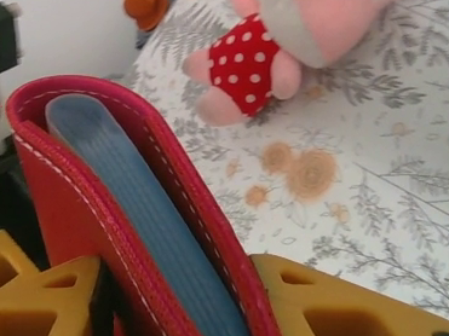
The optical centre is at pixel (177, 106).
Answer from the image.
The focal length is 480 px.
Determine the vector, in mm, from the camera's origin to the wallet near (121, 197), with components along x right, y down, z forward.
(-9, 15, 79)
